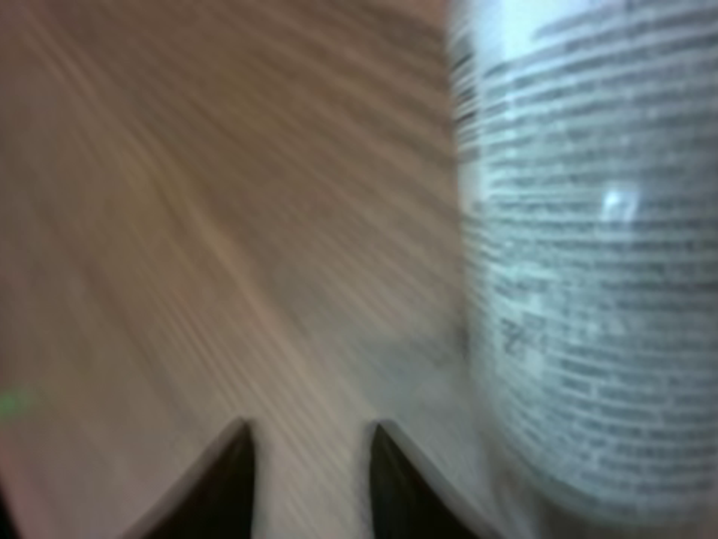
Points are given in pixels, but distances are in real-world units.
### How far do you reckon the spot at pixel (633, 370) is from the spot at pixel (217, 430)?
about 14.7 centimetres

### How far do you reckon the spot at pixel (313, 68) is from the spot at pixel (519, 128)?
about 6.2 centimetres

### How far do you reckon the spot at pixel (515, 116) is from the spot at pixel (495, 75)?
about 1.0 centimetres

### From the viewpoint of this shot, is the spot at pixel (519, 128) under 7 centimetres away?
nope

